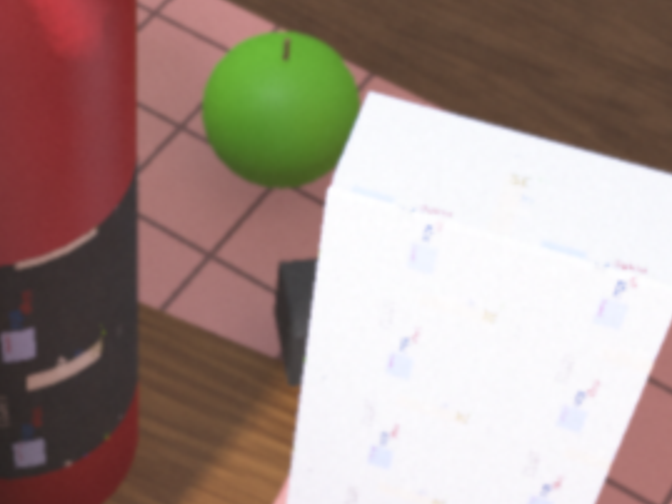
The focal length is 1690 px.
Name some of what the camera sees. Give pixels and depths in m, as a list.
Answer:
- box (478, 345): 0.478 m

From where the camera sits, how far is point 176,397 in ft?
2.043

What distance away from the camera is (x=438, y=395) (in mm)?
502

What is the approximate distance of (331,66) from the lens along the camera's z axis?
66.0 cm

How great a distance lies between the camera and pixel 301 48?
660 mm

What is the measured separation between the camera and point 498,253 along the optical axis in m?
0.446

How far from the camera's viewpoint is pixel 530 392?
1.600ft
